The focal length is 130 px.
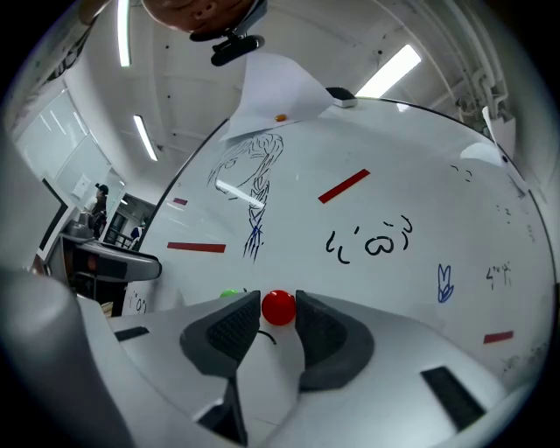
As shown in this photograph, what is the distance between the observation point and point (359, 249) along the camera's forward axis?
111 millimetres

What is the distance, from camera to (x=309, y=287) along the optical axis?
0.108m

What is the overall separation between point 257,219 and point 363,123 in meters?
0.283

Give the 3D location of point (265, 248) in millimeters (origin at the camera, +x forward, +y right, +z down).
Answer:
(136, -15, 25)

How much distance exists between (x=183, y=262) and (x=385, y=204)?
0.266m

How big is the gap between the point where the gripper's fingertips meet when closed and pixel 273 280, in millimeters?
13

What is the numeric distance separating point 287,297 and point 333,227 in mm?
79

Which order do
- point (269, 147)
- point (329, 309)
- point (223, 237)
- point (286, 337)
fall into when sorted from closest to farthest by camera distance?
1. point (329, 309)
2. point (286, 337)
3. point (223, 237)
4. point (269, 147)

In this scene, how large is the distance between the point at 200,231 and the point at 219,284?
8.6cm

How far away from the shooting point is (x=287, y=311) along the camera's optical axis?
0.333 ft

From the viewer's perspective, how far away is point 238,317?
0.070m

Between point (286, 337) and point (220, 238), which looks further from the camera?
point (220, 238)

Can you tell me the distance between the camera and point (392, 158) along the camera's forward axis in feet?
0.481

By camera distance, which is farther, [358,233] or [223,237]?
[223,237]

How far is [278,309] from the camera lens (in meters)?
0.103

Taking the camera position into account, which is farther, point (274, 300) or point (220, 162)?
point (220, 162)

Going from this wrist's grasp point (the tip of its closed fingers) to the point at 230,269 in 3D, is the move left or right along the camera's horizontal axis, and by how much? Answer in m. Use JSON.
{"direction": "left", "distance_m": 0.047}

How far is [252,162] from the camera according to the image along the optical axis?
21.9 centimetres

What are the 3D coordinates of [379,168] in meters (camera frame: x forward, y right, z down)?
(0.145, 0.133, -0.076)

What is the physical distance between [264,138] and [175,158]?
4428 millimetres

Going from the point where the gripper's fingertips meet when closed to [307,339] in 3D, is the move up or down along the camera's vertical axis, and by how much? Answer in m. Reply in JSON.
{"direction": "down", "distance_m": 0.029}

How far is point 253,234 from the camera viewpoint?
0.486ft

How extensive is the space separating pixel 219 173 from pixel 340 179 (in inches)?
8.43

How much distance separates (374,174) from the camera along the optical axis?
0.142 metres

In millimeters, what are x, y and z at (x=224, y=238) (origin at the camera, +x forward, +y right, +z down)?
(157, -69, 16)

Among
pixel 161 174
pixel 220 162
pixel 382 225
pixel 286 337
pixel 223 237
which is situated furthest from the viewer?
pixel 161 174

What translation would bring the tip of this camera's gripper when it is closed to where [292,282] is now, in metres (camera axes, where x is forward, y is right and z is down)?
(0.008, 0.019, -0.001)
